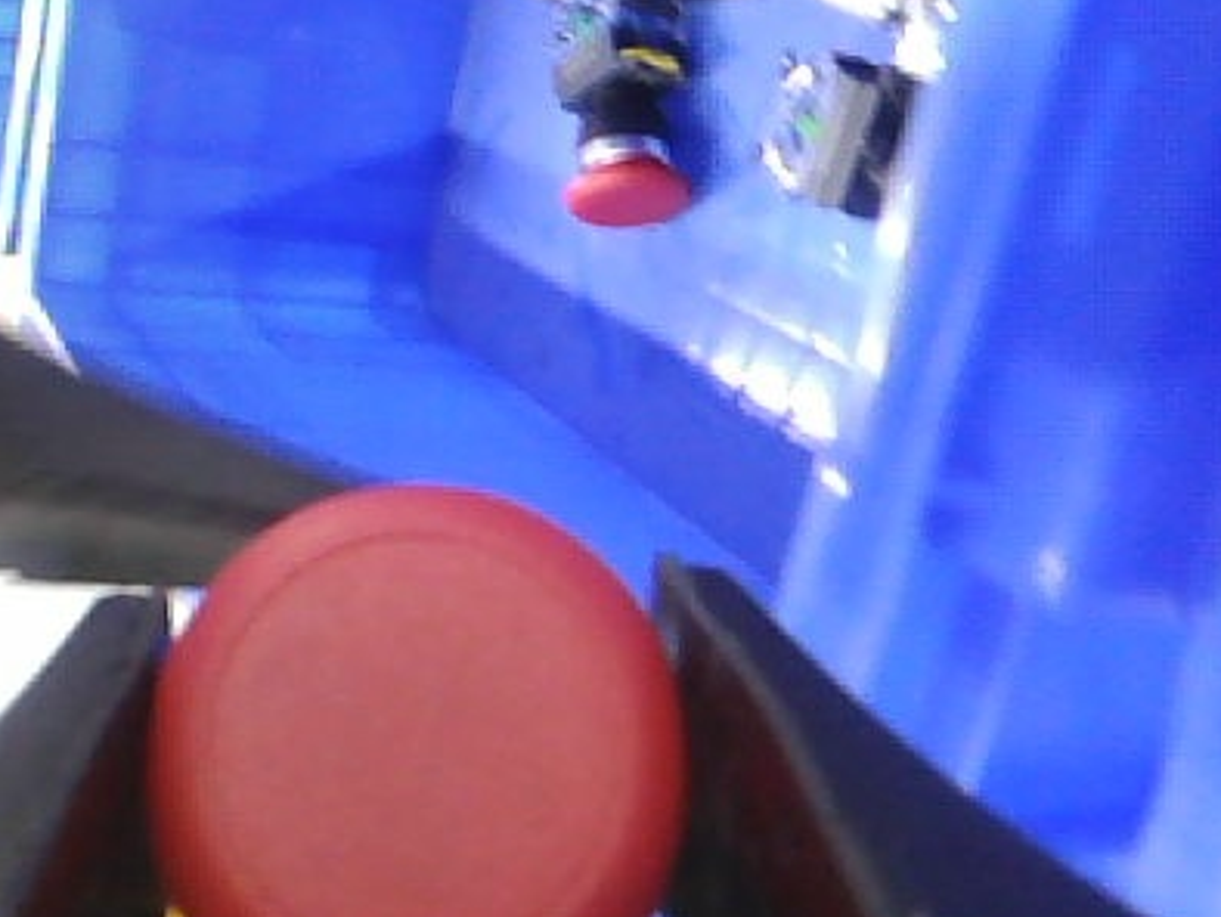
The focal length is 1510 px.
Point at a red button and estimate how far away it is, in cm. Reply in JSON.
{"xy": [416, 723], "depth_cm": 9.6}
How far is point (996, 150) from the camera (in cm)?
15.3
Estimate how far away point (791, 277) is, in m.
0.40
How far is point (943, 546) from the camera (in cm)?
16.3
